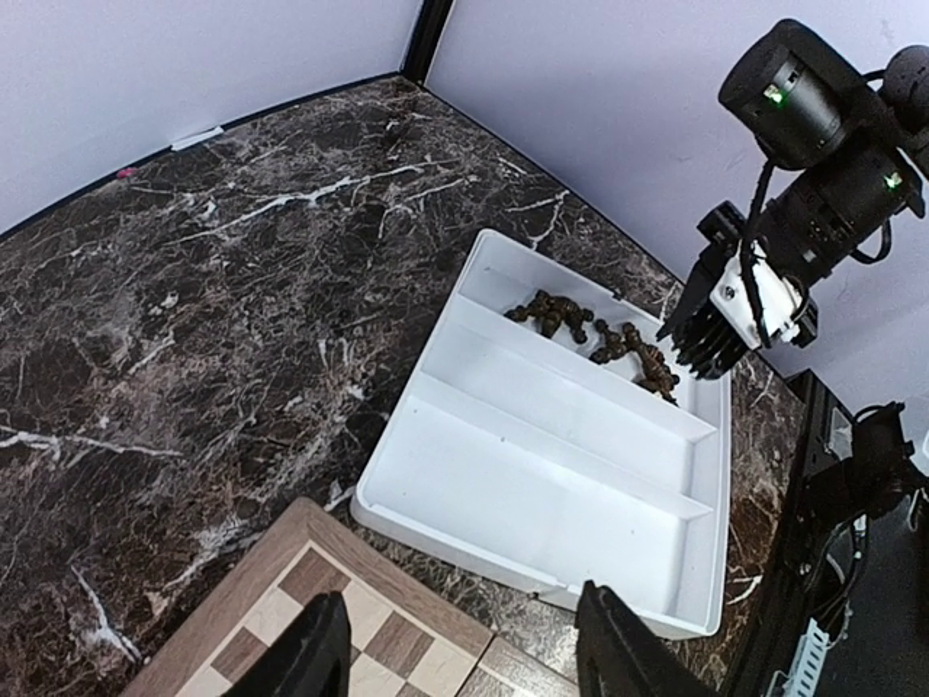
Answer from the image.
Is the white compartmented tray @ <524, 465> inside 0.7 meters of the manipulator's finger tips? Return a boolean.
True

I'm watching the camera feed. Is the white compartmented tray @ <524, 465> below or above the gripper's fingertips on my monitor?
Above

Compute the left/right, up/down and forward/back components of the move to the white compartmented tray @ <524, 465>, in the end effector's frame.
0.050 meters to the right, 0.136 meters down and 0.232 meters forward

